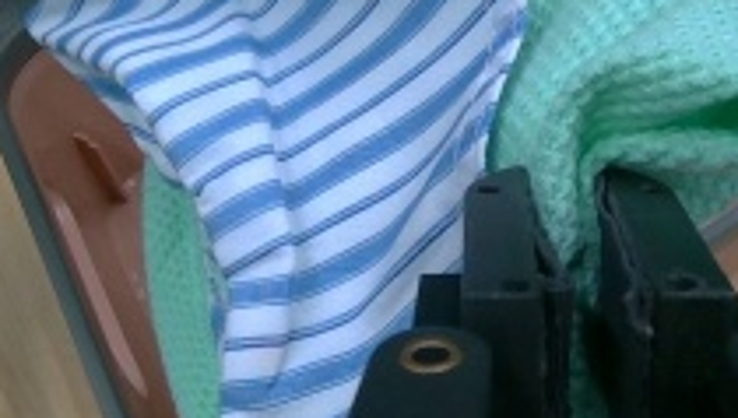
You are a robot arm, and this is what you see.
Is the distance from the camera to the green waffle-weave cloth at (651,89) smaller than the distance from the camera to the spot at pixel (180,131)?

Yes

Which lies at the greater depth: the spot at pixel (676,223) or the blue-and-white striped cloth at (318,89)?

The blue-and-white striped cloth at (318,89)

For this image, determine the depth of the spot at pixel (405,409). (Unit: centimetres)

Approximately 6.3 cm

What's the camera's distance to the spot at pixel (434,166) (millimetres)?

Approximately 128 mm

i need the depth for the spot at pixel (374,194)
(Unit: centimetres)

Approximately 13.3 cm

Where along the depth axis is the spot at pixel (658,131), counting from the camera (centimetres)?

Approximately 9.9 cm

